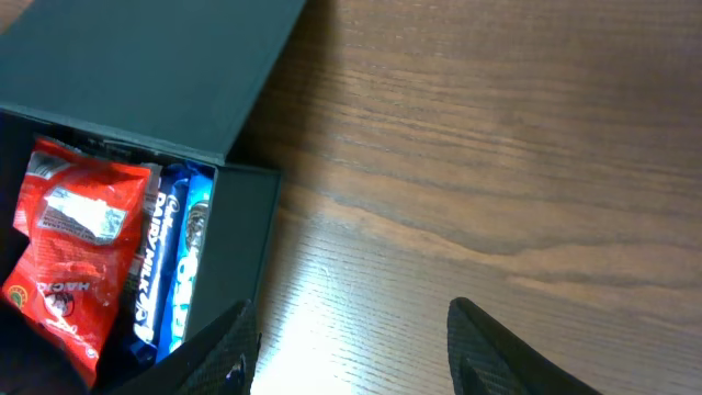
Question: how long the blue packet at 169,213 in real life
[A] 92 mm
[B] 228 mm
[C] 145 mm
[D] 59 mm
Answer: C

